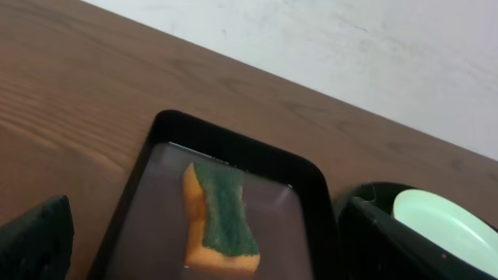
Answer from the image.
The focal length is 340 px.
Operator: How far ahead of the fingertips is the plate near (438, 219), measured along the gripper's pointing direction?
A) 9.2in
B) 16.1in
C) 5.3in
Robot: A) 9.2in
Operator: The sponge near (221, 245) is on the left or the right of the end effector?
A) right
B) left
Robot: A) right
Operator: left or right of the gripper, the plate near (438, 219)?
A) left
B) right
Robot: B) right
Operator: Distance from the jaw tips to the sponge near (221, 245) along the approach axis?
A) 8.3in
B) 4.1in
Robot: B) 4.1in
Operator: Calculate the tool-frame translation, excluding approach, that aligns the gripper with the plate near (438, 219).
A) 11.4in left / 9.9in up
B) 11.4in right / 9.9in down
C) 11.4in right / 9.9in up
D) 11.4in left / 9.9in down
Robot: B) 11.4in right / 9.9in down
